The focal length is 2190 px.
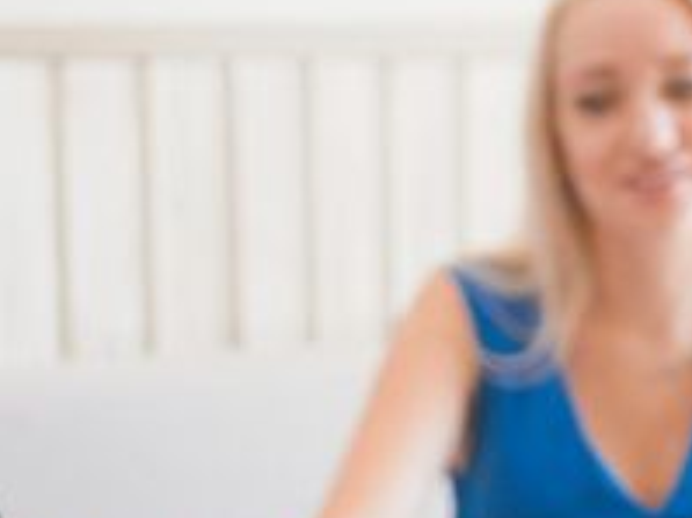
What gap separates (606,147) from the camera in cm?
217

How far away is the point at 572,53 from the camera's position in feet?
7.34

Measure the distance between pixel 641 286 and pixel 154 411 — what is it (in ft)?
1.94

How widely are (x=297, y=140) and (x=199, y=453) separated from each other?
440 millimetres

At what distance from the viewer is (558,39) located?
2.27m

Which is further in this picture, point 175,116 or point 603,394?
point 175,116

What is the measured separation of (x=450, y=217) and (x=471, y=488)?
0.69m

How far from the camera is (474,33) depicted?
281 cm

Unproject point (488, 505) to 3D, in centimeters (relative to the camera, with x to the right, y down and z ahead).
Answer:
(14, 24, 216)

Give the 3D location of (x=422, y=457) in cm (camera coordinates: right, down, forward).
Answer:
(7, 19, 206)

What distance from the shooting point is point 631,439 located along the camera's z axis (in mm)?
2169

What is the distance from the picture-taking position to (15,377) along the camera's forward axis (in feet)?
7.99

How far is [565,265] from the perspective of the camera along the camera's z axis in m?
2.22

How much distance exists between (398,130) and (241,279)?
281mm

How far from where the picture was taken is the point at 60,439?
2425mm

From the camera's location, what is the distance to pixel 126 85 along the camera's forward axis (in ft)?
8.61

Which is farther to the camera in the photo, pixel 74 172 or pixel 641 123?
pixel 74 172

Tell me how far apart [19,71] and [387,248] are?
537 mm

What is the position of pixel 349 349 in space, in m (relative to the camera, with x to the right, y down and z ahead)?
(0.00, 0.11, 2.64)

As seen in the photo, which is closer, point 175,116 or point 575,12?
point 575,12

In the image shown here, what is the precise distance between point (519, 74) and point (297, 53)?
1.05 feet
